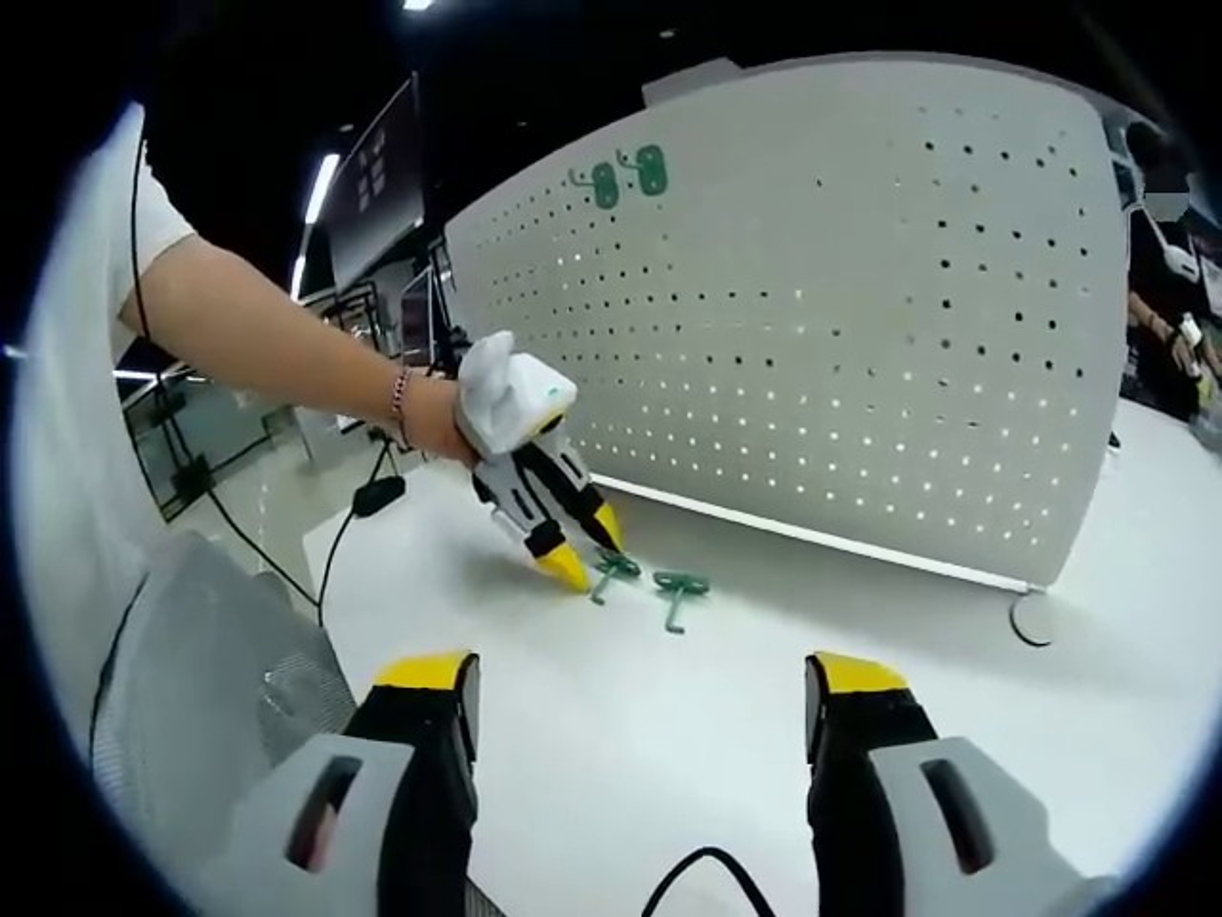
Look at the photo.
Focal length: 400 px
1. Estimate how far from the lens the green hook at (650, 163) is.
It's roughly 253 millimeters from the lens.
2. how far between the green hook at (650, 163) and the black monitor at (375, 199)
Around 739 millimeters, point to point.
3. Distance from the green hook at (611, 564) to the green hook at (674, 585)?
The distance is about 63 millimeters.
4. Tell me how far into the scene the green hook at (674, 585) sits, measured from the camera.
301 millimeters, roughly.
